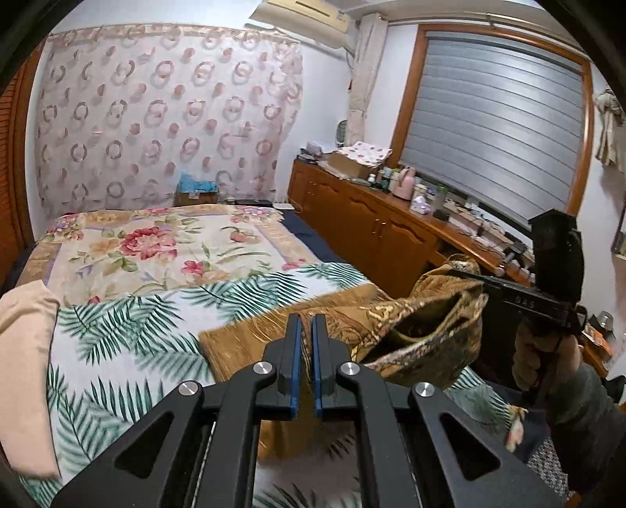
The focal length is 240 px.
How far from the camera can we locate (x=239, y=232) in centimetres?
112.6

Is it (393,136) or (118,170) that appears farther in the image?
(393,136)

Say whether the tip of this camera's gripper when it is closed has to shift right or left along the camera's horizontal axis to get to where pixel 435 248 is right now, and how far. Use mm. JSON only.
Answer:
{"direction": "right", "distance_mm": 705}

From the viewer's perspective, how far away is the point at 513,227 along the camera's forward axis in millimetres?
1123

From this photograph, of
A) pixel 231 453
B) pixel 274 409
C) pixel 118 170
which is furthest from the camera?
pixel 118 170

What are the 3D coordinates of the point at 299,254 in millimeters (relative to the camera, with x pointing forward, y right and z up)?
(1088, -30, 42)

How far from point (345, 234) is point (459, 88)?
1467 millimetres

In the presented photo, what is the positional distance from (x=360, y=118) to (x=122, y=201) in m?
2.046

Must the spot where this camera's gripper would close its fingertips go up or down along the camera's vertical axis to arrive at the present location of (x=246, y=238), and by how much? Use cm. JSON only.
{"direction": "up", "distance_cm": 15.2}

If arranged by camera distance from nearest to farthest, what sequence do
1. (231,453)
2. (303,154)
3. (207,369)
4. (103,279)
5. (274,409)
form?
(231,453)
(274,409)
(207,369)
(103,279)
(303,154)

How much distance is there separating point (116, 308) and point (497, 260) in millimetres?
1503

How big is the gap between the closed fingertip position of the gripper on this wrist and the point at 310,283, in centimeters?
28.5

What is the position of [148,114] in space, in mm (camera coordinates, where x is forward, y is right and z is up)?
(1207, -1109, 1053)

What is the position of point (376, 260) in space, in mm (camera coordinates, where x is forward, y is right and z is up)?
(1521, 455, 20)

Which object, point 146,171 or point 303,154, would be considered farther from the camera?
point 303,154

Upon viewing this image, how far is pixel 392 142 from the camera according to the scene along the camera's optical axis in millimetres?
1691

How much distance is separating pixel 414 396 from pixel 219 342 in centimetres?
22.8

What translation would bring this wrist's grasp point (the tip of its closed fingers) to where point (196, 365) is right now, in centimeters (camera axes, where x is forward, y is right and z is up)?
(9.8, -11.9, -7.6)

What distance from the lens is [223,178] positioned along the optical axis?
1801 mm

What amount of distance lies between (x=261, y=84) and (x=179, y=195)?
3.534ft

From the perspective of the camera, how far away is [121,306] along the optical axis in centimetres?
25.5

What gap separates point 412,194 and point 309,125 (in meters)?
1.113

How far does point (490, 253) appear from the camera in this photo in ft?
3.581

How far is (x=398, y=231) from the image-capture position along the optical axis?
1360mm

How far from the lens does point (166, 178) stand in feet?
5.091

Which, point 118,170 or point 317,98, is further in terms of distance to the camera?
point 317,98

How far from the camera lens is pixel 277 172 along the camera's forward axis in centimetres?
205.5
